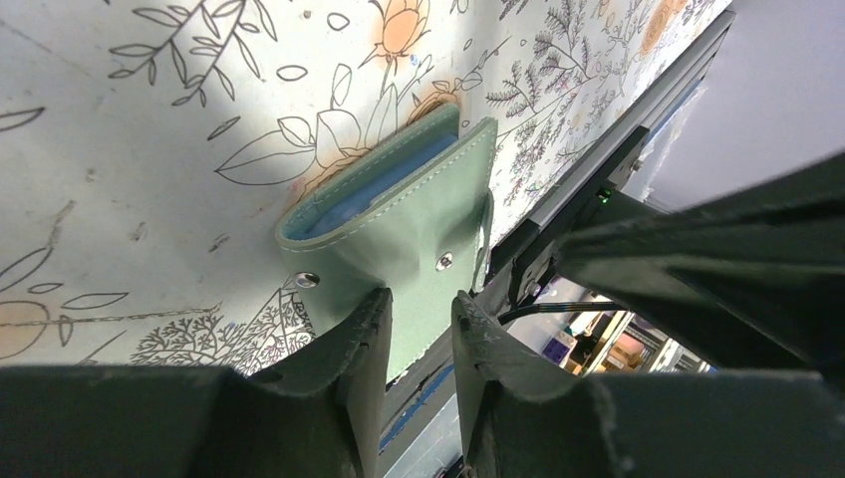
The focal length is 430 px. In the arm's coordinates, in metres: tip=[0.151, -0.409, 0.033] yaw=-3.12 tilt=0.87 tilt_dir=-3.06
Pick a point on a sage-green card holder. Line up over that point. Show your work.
Sage-green card holder: pixel (409, 248)
Spot straight below the gripper: (403, 287)
Gap right in the image ≈ 0.002 m
Gap up in the image ≈ 0.018 m
Image right, in the arm's axes = (cos(yaw), sin(yaw)) = (cos(-3.12), sin(-3.12)) = (-1.000, -0.022)
Image up, in the arm's axes = (-sin(yaw), cos(yaw)) = (0.022, -1.000)
Move = gap right × image right + gap up × image up = 0.002 × (-1.000, -0.022) + 0.018 × (0.022, -1.000) = (-0.002, -0.018) m
Target = tip + move = (0.151, -0.409) + (-0.002, -0.018) = (0.149, -0.427) m
Distance to move = √((-0.002)² + (-0.018)²) = 0.018 m
Lined up already (within 0.02 m)? 0.018 < 0.02, so yes
